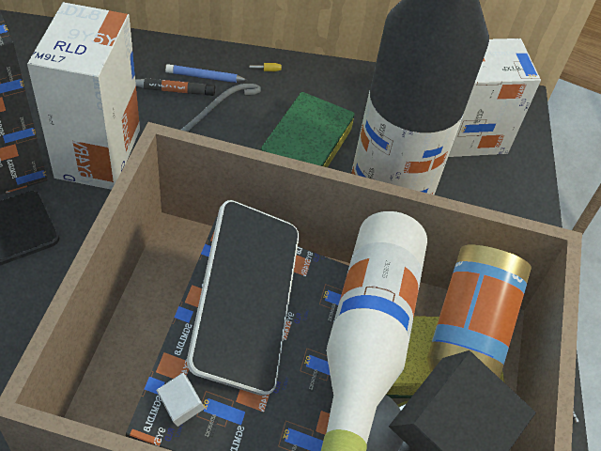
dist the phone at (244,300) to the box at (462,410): 19.3 cm
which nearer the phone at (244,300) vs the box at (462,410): the box
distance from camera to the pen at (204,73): 93.3 cm
